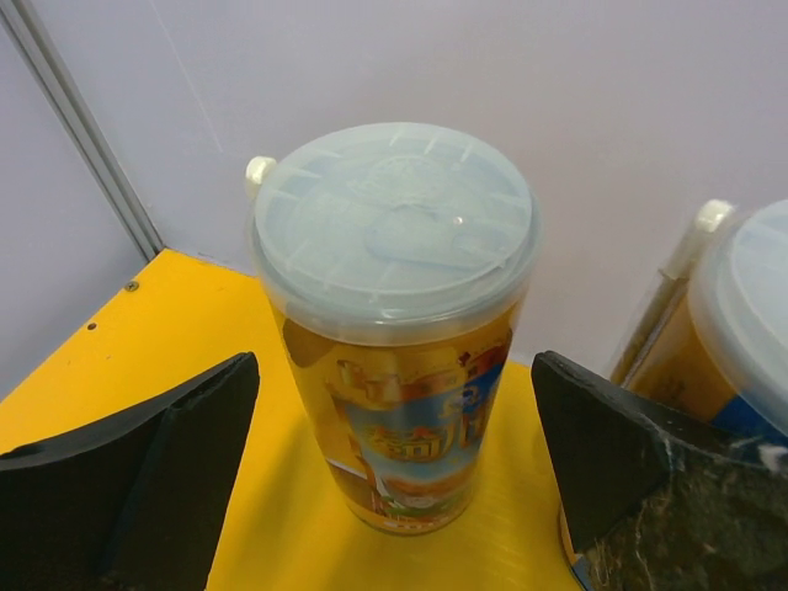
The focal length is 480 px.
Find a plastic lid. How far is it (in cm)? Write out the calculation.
Location: (395, 230)
Edges: (252, 243), (538, 222)
Apparent span = sqrt((538 - 252)**2 + (243 - 222)**2) = 287 px
Real span ~ 5.9 cm
Distance from the camera = focal length * real span / apparent span = 480 * 5.9 / 287 = 9.9 cm
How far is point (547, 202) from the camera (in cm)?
46.3
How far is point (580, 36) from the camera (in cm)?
34.9
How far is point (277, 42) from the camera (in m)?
0.45
